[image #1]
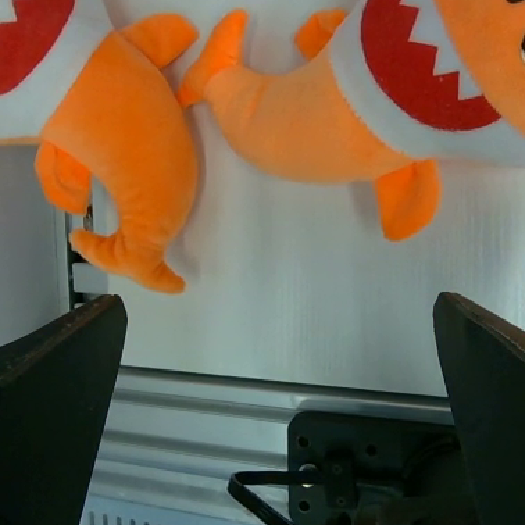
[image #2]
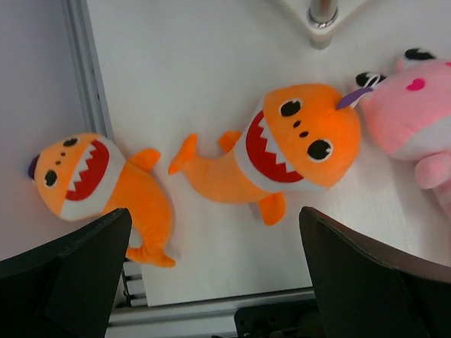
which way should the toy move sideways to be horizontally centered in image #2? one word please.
Left.
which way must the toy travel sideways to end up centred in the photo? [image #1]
Right.
